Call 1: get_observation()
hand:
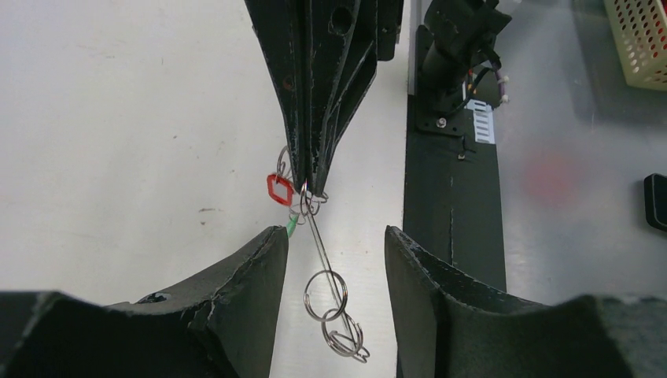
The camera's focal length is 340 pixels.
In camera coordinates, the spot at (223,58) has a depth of forty-six centimetres.
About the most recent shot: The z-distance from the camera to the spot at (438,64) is forty-four centimetres.
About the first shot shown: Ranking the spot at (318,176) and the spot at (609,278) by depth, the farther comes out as the spot at (609,278).
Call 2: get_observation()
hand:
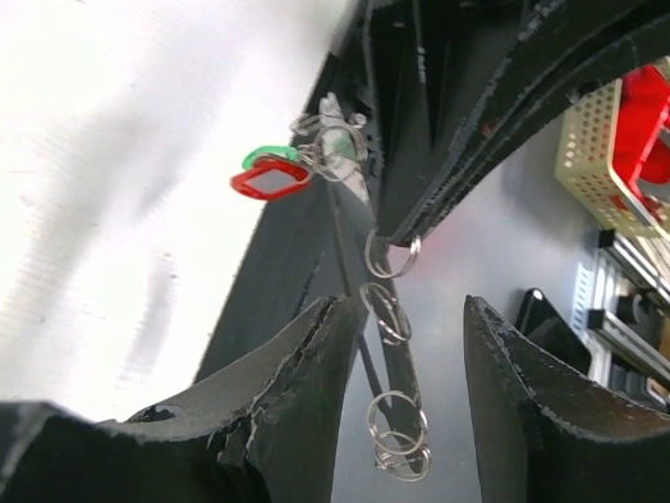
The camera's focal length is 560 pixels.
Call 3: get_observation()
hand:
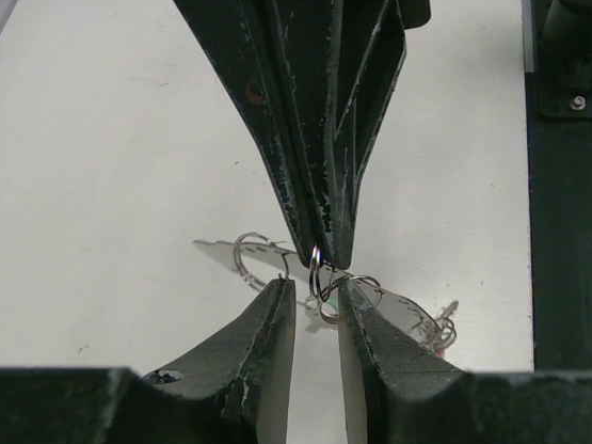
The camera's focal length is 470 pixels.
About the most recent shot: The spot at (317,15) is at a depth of eleven centimetres.
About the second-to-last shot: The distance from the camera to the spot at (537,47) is fourteen centimetres.
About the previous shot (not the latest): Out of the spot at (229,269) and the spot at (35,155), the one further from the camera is the spot at (229,269).
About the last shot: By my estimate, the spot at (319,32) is eleven centimetres from the camera.
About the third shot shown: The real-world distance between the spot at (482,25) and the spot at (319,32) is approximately forty-nine centimetres.
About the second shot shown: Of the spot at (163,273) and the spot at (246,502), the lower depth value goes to the spot at (246,502).
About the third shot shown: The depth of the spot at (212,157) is fifty-two centimetres.
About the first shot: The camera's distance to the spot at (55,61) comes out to forty-three centimetres.
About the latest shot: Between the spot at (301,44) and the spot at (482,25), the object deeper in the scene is the spot at (482,25).
